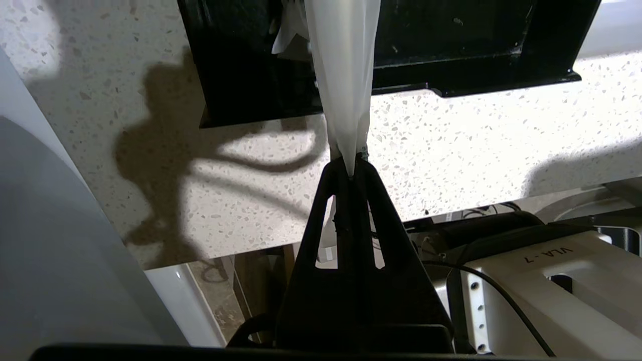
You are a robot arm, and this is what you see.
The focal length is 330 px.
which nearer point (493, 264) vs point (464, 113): point (464, 113)
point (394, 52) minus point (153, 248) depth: -0.064 m
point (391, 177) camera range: 0.270 m
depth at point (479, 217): 0.516 m
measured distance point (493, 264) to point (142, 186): 0.395 m
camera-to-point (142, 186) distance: 0.234 m
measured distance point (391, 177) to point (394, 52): 0.102 m
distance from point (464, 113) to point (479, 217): 0.321 m
